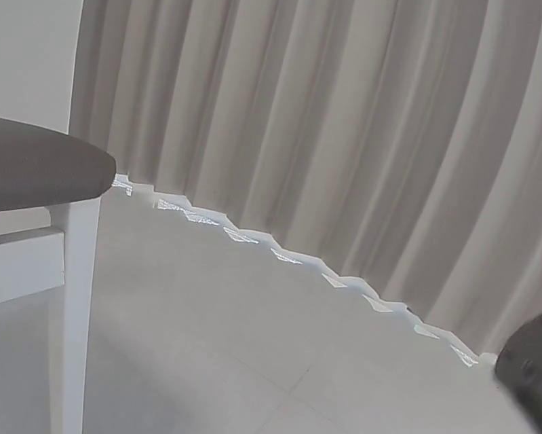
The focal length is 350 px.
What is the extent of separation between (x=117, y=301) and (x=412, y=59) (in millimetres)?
1173

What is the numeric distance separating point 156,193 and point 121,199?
0.216m

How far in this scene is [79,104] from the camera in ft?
5.945

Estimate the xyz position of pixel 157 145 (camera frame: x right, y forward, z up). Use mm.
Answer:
(-529, 1657, 359)

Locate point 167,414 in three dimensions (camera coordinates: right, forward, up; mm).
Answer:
(-161, 516, -334)

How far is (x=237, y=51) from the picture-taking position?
140.7 cm

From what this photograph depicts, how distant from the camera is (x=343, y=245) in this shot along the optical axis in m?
1.332

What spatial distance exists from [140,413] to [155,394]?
0.176 ft

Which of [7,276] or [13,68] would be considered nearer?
[7,276]

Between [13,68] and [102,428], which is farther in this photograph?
[13,68]

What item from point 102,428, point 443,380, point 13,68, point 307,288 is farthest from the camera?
point 13,68

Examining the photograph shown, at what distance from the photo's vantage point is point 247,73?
4.716 feet

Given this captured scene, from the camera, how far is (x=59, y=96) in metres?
1.738

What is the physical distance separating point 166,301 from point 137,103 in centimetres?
119.1

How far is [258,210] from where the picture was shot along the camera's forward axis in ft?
4.825

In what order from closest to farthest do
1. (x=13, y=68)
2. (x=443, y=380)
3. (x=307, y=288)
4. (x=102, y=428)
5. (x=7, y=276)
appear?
(x=7, y=276) < (x=102, y=428) < (x=443, y=380) < (x=307, y=288) < (x=13, y=68)

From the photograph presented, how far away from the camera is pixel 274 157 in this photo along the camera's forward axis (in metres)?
1.406

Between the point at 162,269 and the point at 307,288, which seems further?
the point at 307,288

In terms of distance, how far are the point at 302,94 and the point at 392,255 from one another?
659 mm

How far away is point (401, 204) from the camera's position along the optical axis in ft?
4.115

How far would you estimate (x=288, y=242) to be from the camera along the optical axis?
1.397 meters

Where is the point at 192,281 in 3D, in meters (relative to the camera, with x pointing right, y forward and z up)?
(-0.221, 0.994, -0.184)

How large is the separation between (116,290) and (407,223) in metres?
0.955
